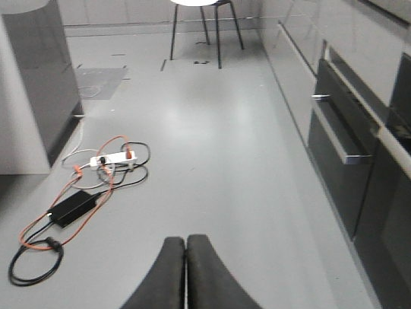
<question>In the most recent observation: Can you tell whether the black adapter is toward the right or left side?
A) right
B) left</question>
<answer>B)</answer>
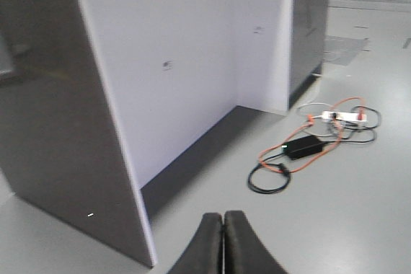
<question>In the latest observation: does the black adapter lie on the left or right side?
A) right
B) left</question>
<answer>A)</answer>
